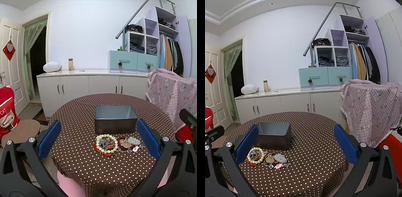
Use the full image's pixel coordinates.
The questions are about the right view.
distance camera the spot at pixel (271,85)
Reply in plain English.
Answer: From the lens, the spot at pixel (271,85) is about 1.57 m away.
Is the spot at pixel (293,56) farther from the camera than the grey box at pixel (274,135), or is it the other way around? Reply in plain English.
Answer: Between the spot at pixel (293,56) and the grey box at pixel (274,135), the more distant from the lens is the spot at pixel (293,56).
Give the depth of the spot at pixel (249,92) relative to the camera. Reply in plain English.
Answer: Judging by eye, the spot at pixel (249,92) is 1.40 m from the camera.
